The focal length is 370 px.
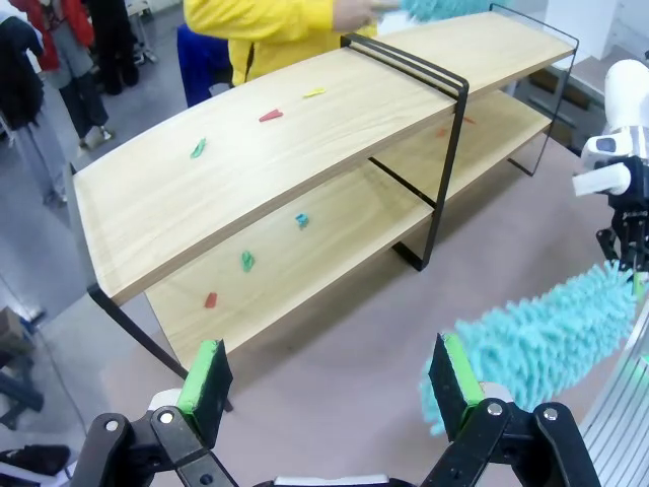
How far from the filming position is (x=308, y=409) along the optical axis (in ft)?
1.684

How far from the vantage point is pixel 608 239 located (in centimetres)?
39.5

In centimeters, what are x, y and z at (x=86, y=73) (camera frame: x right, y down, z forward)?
(-176.0, -129.8, 210.2)

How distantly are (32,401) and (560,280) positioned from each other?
2.083 m

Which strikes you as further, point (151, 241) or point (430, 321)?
point (430, 321)

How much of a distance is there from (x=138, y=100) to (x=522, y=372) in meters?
3.567

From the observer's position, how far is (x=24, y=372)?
4.536ft

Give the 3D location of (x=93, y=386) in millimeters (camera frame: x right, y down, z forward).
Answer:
(-1067, 634, 1387)

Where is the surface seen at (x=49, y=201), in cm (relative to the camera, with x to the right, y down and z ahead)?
(-203.2, -35.1, 216.7)

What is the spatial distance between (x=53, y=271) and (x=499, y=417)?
2.409m

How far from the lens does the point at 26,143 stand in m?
1.783

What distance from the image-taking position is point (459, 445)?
0.264 ft

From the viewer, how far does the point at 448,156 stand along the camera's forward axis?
434mm

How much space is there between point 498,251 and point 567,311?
0.371 metres

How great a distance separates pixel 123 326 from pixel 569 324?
0.397 m

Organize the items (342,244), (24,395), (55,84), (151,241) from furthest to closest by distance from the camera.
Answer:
1. (55,84)
2. (24,395)
3. (342,244)
4. (151,241)

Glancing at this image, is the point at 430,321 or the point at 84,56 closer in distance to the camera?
the point at 430,321

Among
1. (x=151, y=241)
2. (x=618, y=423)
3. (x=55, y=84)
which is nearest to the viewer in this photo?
(x=151, y=241)

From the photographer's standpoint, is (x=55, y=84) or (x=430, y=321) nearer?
(x=430, y=321)

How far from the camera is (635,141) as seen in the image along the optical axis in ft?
1.129

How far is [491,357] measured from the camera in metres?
0.278

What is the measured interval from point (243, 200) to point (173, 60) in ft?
13.253

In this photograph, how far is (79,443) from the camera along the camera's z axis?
1.216 m
